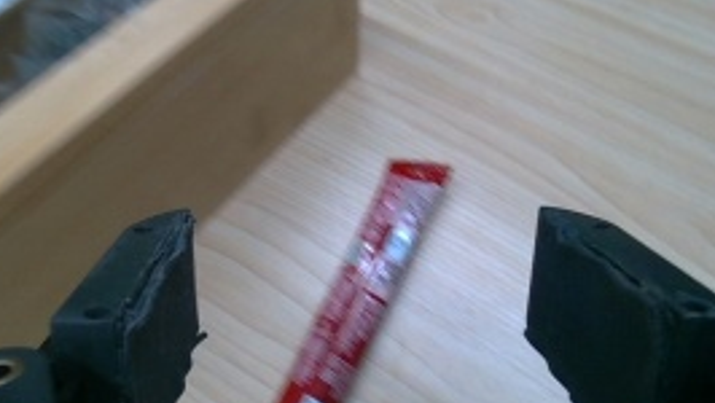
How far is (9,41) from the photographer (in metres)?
0.205

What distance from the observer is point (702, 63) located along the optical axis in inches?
11.62

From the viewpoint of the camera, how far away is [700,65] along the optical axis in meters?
0.294

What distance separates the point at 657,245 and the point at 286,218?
14.8cm

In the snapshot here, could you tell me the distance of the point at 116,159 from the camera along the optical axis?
178 millimetres

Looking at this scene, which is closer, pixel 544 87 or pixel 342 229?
pixel 342 229

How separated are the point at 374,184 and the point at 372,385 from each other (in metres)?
0.087

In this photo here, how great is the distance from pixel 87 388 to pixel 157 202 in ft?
0.489

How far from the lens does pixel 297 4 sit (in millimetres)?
218

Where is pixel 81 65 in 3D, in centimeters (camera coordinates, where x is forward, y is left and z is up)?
(16.9, 8.3, 4.1)

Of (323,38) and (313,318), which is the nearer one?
(313,318)

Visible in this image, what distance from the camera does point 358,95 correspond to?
0.281 m

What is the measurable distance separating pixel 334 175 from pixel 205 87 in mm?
76

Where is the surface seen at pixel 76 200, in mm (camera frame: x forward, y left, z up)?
(171, 86, 0)

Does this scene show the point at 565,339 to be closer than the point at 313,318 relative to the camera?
Yes

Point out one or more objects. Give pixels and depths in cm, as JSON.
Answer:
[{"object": "sachet", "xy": [345, 321], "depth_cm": 20.7}, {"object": "box", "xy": [149, 141], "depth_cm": 18.6}]

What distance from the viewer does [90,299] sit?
68 mm

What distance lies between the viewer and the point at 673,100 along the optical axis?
282mm
